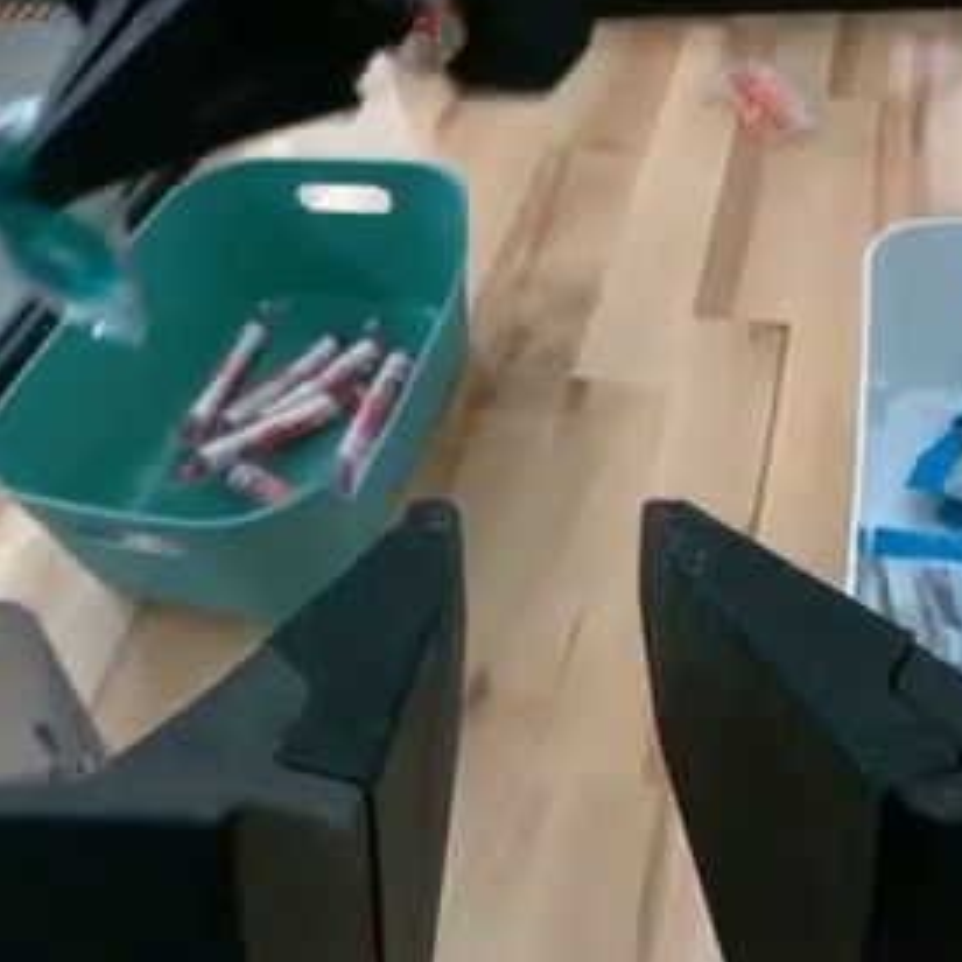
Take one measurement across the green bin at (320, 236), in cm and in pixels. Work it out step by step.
Real span ≈ 21.7 cm
Edge pixels: (98, 578), (434, 170)
Span in the image = √((434 - 98)² + (578 - 170)²) = 529 px
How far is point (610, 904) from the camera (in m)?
0.329
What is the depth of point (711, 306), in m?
0.510
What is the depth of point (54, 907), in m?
0.036
